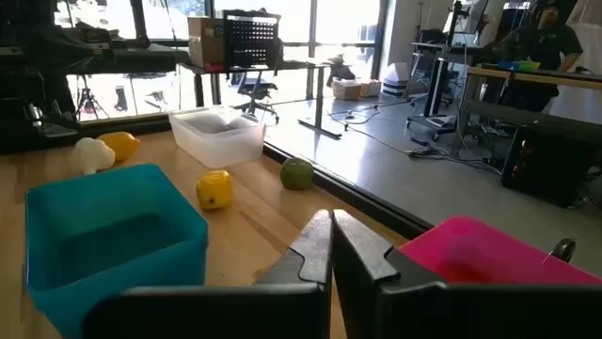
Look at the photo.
Q: Verify: width of the green fruit seen at (x=295, y=172) > 0.9 in? Return a boolean.
A: true
Q: What's the distance between the teal basket seen at (x=116, y=240) and the green fruit seen at (x=295, y=172), in inches? Leave out the unit.
A: 9.6
Q: Out of the teal basket seen at (x=116, y=240) and the green fruit seen at (x=295, y=172), which one is the farther away?
A: green fruit
